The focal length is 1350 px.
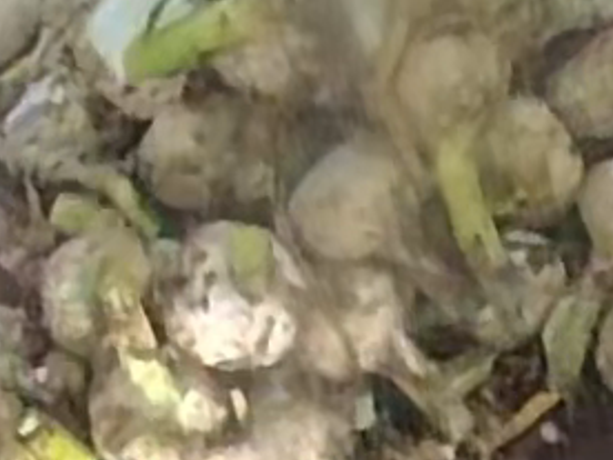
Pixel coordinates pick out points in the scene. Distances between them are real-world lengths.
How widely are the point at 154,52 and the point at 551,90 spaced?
148mm

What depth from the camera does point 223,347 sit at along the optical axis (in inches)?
17.99

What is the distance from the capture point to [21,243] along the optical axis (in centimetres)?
53.3

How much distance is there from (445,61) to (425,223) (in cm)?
6.4

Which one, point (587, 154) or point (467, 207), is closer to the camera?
point (467, 207)

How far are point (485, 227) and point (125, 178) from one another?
15.7 centimetres

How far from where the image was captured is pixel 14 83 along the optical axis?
1.854 ft

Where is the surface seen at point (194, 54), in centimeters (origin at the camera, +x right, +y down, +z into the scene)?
(-4.2, -6.5, 50.5)

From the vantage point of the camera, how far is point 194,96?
523 mm

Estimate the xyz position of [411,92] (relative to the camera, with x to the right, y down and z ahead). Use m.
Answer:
(0.037, -0.048, 0.477)

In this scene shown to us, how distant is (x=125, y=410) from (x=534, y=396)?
0.154 m

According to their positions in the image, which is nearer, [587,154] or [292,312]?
[292,312]

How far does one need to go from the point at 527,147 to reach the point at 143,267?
14.9cm

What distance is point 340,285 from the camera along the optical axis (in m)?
0.488

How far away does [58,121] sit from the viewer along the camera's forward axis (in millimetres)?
526

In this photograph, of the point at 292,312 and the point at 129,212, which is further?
the point at 129,212

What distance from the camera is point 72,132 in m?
0.524

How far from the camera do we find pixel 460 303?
19.98 inches

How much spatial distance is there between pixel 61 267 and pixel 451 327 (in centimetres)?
14.8

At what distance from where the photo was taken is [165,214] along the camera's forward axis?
0.547m

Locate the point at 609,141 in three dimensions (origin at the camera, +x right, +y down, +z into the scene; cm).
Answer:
(11.4, -3.3, 52.2)
